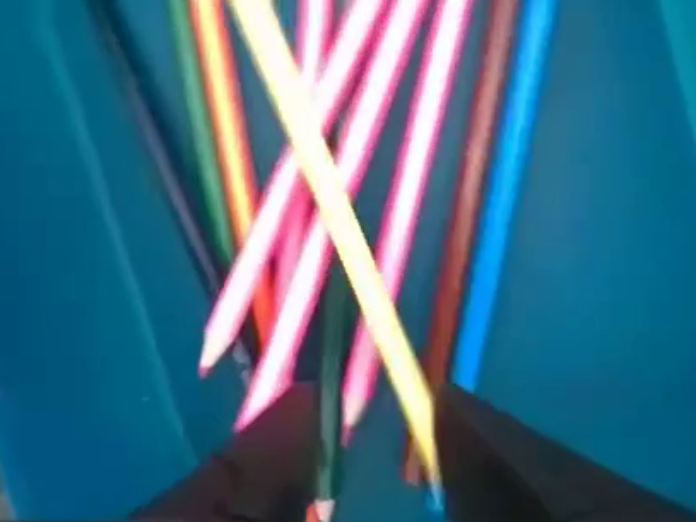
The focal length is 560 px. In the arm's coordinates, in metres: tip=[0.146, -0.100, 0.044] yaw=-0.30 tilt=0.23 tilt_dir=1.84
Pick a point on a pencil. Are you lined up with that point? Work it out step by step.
Pencil: at (465, 358)
Where the gripper would land: (382, 351)
Error right in the picture ≈ 0.024 m
Error up in the picture ≈ -0.002 m
Picture right, in the arm's axes = (cos(yaw), sin(yaw)) = (cos(-0.30), sin(-0.30)) = (0.955, -0.296)
Picture up, in the arm's axes = (-sin(yaw), cos(yaw)) = (0.296, 0.955)
Move = error right × picture right + error up × picture up = 0.024 × (0.955, -0.296) + (-0.002) × (0.296, 0.955) = (0.022, -0.009) m
New position = tip + move = (0.146, -0.100) + (0.022, -0.009) = (0.168, -0.109) m
Distance to move = √(0.022² + (-0.009)²) = 0.024 m
Lined up (within 0.02 m)? 0.024 ≥ 0.02, so no
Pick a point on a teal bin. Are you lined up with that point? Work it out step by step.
Teal bin: at (674, 358)
Where the gripper would land: (382, 351)
Error right in the picture ≈ 0.082 m
Error up in the picture ≈ -0.002 m
Picture right, in the arm's axes = (cos(yaw), sin(yaw)) = (cos(-0.30), sin(-0.30)) = (0.955, -0.296)
Picture up, in the arm's axes = (-sin(yaw), cos(yaw)) = (0.296, 0.955)
Move = error right × picture right + error up × picture up = 0.082 × (0.955, -0.296) + (-0.002) × (0.296, 0.955) = (0.078, -0.026) m
New position = tip + move = (0.146, -0.100) + (0.078, -0.026) = (0.224, -0.126) m
Distance to move = √(0.078² + (-0.026)²) = 0.082 m
Lined up (within 0.02 m)? 0.082 ≥ 0.02, so no
